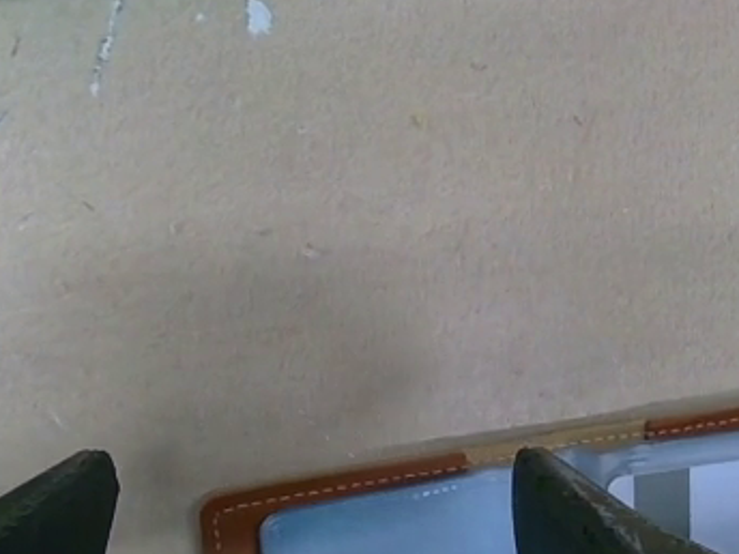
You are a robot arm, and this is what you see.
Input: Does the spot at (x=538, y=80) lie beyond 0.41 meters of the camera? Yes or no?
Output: No
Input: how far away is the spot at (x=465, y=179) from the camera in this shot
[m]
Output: It's about 0.175 meters away.
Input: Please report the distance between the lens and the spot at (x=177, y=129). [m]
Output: Close to 0.161 meters.
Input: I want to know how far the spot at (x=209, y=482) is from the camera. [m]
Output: Roughly 0.171 meters.
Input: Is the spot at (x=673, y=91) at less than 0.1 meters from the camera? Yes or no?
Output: No
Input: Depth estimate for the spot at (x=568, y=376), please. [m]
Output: 0.186 meters or so.
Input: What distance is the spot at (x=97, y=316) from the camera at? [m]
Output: 0.162 meters, roughly.
